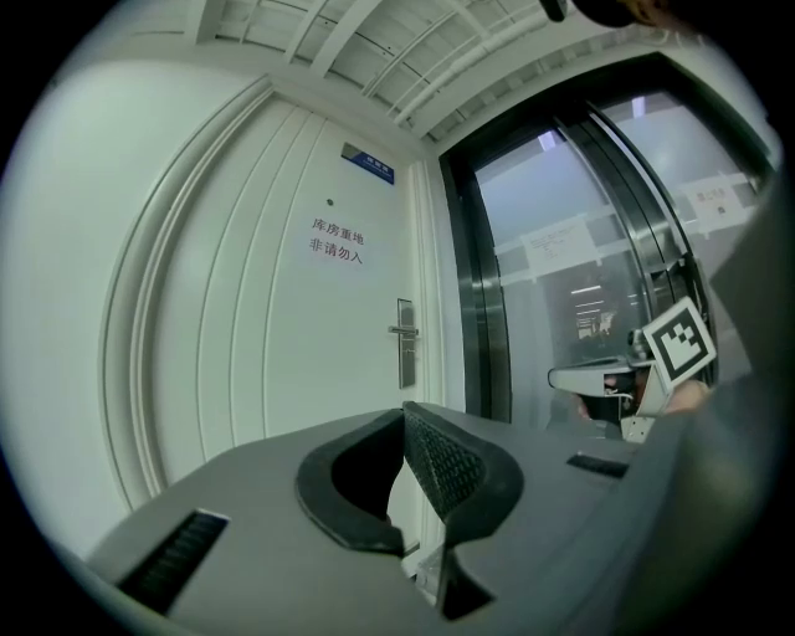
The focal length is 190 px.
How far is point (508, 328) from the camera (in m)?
0.874
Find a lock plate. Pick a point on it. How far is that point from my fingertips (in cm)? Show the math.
Where the fingertips would meet: at (413, 401), depth ≈ 11.0 cm
Lock plate: at (405, 344), depth ≈ 69.1 cm
Forward = object depth - fingertip depth = 69.1 - 11.0 = 58.1 cm
Right of the fingertips ≈ 1.0 cm
Down from the fingertips ≈ 5.6 cm
Straight-line distance = √(forward² + right² + down²) = √(58.1² + 1.0² + 5.6²) = 58.4 cm
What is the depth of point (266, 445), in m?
0.061
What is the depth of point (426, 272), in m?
0.799
